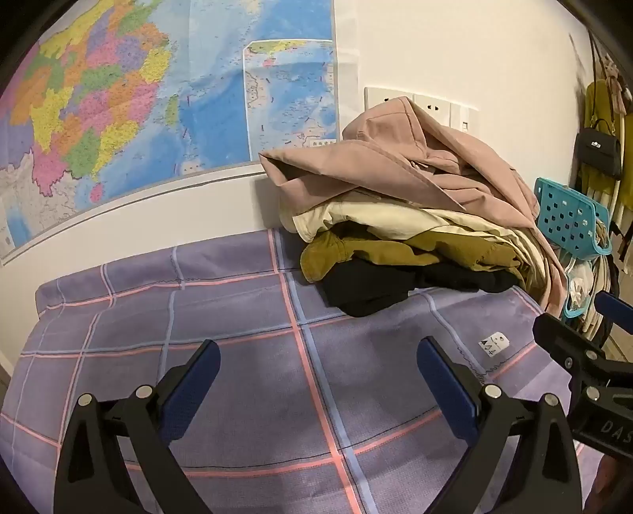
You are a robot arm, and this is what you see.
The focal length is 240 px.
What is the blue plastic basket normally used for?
It is normally used for holding and storing small items.
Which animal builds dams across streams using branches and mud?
The beaver builds dams across streams.
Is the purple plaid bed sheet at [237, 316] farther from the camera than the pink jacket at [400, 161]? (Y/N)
Y
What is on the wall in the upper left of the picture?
A colourful map is on the wall there.
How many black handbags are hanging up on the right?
One handbag.
